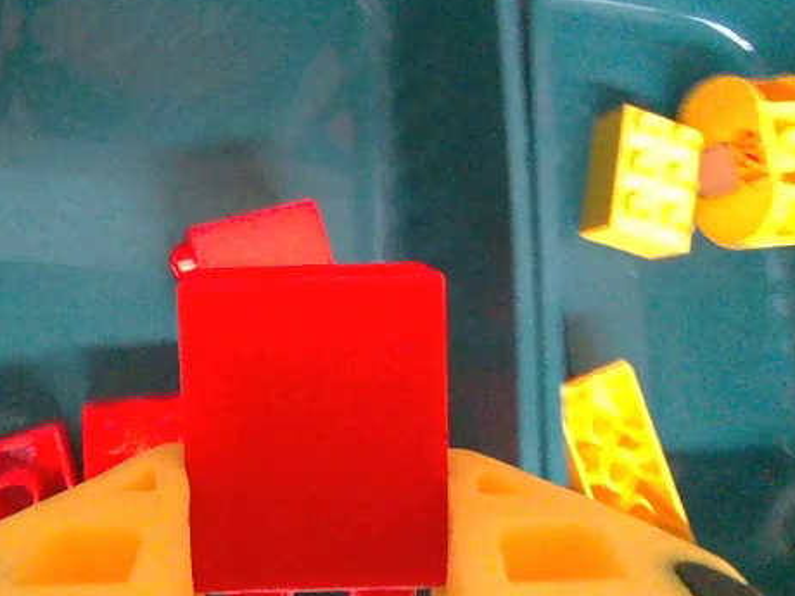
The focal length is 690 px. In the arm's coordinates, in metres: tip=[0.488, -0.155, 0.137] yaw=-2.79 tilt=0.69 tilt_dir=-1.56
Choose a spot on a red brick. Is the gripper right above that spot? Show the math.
Red brick: at (311, 420)
Where the gripper would land: (197, 421)
Offset right in the image ≈ -0.007 m (measured parallel to the ground, though from here the point appears right of the landing spot)
Offset up in the image ≈ 0.011 m
Image right, in the arm's axes = (cos(yaw), sin(yaw)) = (cos(-2.79), sin(-2.79)) = (-0.939, -0.344)
Image up, in the arm's axes = (-sin(yaw), cos(yaw)) = (0.344, -0.939)
Move = offset right · image right + offset up · image up = -0.007 · (-0.939, -0.344) + 0.011 · (0.344, -0.939) = (0.010, -0.008) m
Goal = tip + move = (0.488, -0.155) + (0.010, -0.008) = (0.498, -0.163) m
Length of the move = √(0.010² + (-0.008)²) = 0.013 m
Lined up (within 0.02 m)? 0.013 < 0.02, so yes
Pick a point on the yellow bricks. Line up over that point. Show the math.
Yellow bricks: at (640, 180)
Where the gripper would land: (197, 421)
Offset right in the image ≈ 0.153 m
Offset up in the image ≈ 0.082 m
Image right, in the arm's axes = (cos(yaw), sin(yaw)) = (cos(-2.79), sin(-2.79)) = (-0.939, -0.344)
Image up, in the arm's axes = (-sin(yaw), cos(yaw)) = (0.344, -0.939)
Move = offset right · image right + offset up · image up = 0.153 · (-0.939, -0.344) + 0.082 · (0.344, -0.939) = (-0.115, -0.130) m
Goal = tip + move = (0.488, -0.155) + (-0.115, -0.130) = (0.373, -0.285) m
Length of the move = √((-0.115)² + (-0.130)²) = 0.174 m
Already lined up (within 0.02 m)? 0.174 ≥ 0.02, so no
